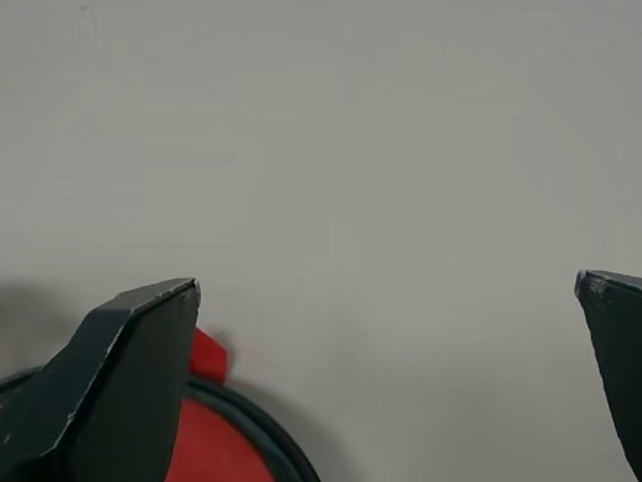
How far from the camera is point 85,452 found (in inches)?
2.40

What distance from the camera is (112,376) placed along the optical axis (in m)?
0.067

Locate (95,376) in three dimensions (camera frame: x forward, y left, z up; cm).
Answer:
(6.5, 2.6, -1.5)

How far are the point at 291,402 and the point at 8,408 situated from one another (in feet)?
0.448

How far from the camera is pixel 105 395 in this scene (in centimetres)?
6.5

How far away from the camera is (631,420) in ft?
0.279

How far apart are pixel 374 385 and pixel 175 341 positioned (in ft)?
0.370

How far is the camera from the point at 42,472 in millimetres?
57

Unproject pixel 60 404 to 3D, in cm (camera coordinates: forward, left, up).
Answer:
(6.2, 2.8, -1.8)

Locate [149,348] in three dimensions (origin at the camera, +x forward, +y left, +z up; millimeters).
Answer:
(78, 23, -15)

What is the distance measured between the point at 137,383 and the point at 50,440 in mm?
16

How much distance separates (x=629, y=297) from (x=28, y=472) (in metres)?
0.082

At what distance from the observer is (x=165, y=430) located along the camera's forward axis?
0.084 meters

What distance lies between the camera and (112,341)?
0.071m

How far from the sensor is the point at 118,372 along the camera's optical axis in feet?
0.225

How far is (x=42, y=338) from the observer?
0.217 meters

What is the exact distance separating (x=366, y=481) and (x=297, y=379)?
4.1 cm
